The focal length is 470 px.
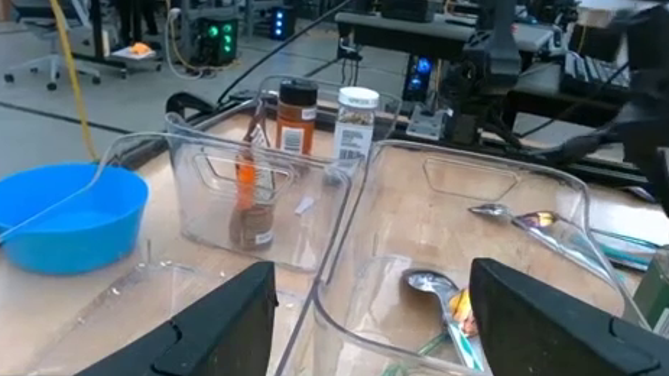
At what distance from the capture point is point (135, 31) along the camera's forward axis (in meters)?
3.479

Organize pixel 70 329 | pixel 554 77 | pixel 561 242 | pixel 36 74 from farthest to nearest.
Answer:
1. pixel 36 74
2. pixel 554 77
3. pixel 561 242
4. pixel 70 329

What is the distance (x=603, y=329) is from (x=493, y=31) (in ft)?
2.135

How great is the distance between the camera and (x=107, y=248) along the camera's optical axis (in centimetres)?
35.7

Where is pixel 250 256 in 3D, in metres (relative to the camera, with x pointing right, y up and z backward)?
(-0.073, -0.060, -0.404)

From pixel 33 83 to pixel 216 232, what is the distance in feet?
11.058

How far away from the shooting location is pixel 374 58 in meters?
1.551

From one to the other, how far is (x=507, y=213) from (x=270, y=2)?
14.044 ft

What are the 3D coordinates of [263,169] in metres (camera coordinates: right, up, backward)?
(-0.058, 0.015, -0.380)

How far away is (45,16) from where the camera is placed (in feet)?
9.917

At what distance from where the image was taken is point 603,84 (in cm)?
83.4

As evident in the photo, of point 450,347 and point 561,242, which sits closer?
point 450,347

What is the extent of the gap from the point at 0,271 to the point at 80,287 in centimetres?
6.3

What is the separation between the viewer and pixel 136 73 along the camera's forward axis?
3545mm

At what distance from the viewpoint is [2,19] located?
4156mm

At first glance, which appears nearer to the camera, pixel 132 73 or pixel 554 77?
pixel 554 77

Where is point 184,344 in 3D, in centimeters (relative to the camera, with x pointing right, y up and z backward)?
(-2.1, -2.2, -6.6)

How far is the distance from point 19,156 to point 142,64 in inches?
62.03

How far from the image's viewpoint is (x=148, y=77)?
351.4 cm

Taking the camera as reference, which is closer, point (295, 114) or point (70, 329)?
point (70, 329)

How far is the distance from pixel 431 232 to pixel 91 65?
363.6 centimetres

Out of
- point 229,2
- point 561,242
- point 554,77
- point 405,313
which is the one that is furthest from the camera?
point 229,2

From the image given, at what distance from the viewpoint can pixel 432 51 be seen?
3.282 ft
